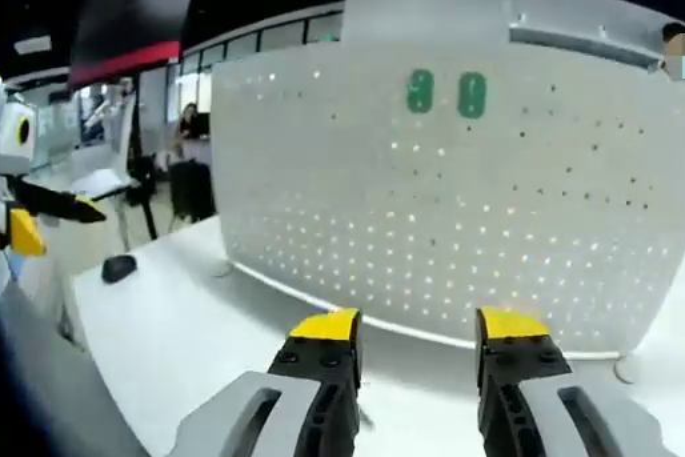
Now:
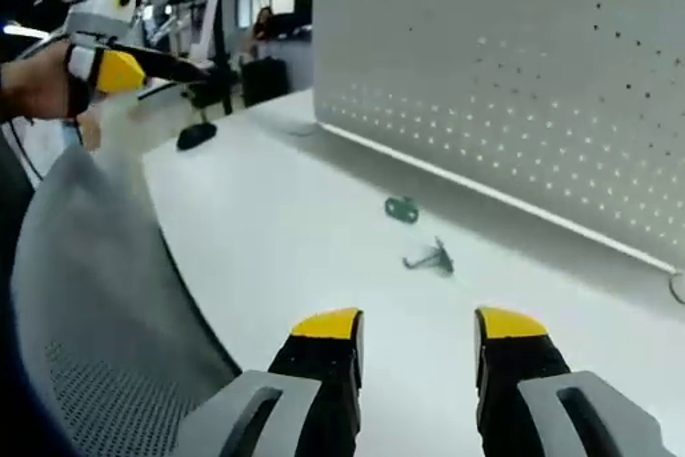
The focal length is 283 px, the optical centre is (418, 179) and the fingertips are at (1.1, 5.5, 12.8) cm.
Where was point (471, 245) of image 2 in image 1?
[393, 395]
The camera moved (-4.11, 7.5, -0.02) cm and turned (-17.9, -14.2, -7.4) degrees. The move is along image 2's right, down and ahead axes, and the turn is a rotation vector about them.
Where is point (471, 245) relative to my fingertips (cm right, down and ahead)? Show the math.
Same point in image 1: (393, 395)
Lens distortion: too large to triangulate
Depth ~ 30.7 cm
Right of the camera ~ 5.9 cm
Down from the camera ~ 7.5 cm
Offset = (right, down, depth) - fingertips = (5.9, 7.5, 30.7) - (1.1, 5.5, 12.8) = (4.8, 2.0, 17.9) cm
If I closed now, would that point be between the fingertips? no
